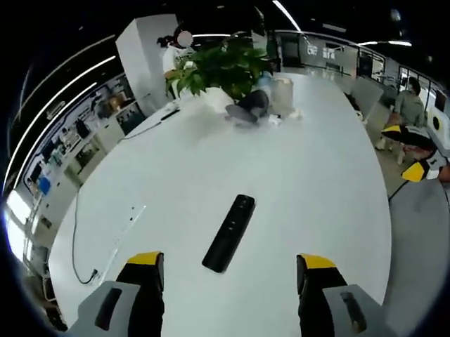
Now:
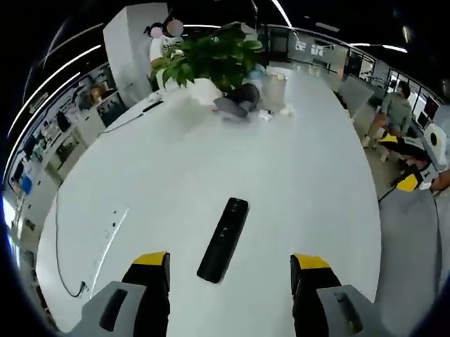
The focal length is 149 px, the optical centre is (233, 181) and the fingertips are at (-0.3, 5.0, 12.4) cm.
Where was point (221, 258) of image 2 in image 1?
[227, 249]
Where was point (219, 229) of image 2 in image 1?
[226, 223]
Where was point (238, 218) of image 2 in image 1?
[245, 213]
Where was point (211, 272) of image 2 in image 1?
[217, 261]
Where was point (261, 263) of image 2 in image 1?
[266, 256]
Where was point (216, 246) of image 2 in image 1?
[222, 238]
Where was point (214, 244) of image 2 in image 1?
[220, 237]
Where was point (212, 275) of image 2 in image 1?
[218, 265]
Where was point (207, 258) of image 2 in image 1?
[213, 249]
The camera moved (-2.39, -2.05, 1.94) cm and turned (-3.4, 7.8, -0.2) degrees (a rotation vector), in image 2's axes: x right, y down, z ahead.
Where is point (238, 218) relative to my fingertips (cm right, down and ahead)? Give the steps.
Match in image 1: (245, 213)
Lens distortion: small
Without the rotation = (245, 213) rotated by (3.4, -7.8, 0.2) degrees = (225, 204)
Shift in y = 204 - 218 = -14 px
Pixels from centre = 204 - 181 = 23 px
Depth = (focal length * move down - pixels from centre * move ahead) / shift = (149 * (-2.05) - 23 * 1.94) / (-14) = (-305.45 - 44.62) / (-14) = -350.07 / (-14) = 25.0 cm
Right of the camera: about 0.9 cm
Down from the camera: about 6.5 cm
Offset = (right, down, depth) - fingertips = (0.9, 6.5, 25.0) - (-0.3, 5.0, 12.4) = (1.2, 1.5, 12.6) cm
Between the fingers? no
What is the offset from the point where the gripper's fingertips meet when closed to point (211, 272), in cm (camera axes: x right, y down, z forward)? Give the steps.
Match in image 1: (217, 261)
Lens distortion: too large to triangulate
Depth by eye: about 19.4 cm
Right of the camera: about -3.4 cm
Down from the camera: about 13.9 cm
Offset = (right, down, depth) - fingertips = (-3.4, 13.9, 19.4) - (-0.3, 5.0, 12.4) = (-3.1, 8.9, 7.0) cm
Between the fingers? no
